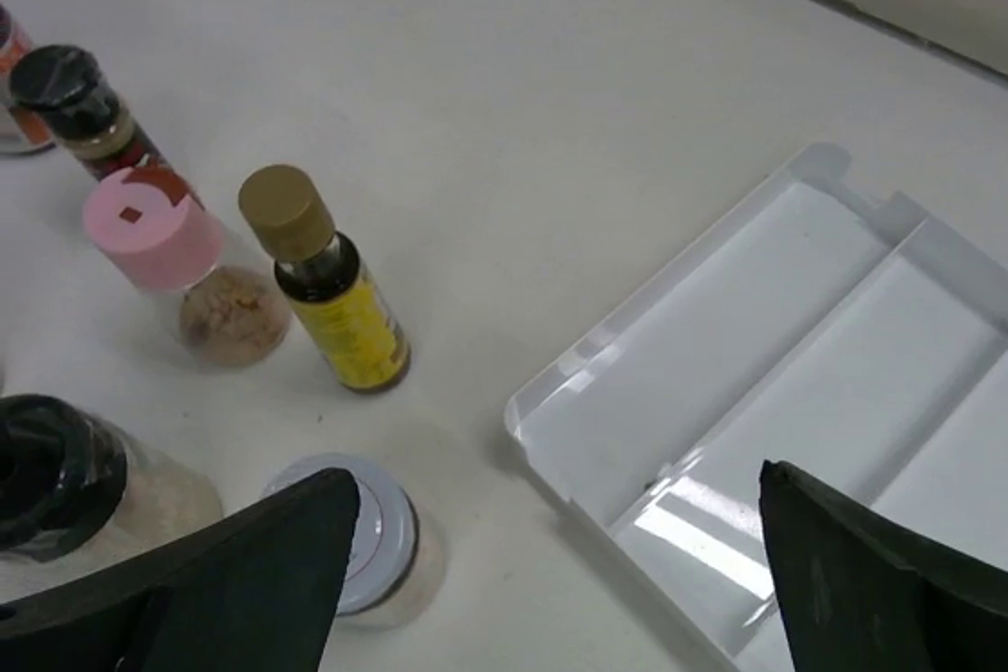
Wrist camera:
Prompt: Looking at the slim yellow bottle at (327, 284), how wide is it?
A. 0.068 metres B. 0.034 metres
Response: B.

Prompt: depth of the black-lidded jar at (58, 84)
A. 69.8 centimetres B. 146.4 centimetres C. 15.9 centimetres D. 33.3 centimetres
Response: D.

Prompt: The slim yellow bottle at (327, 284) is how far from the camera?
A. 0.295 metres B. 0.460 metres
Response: A.

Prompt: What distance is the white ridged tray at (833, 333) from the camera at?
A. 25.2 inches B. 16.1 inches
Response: B.

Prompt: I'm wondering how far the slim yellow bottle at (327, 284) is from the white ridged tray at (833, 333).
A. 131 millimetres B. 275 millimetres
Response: B.

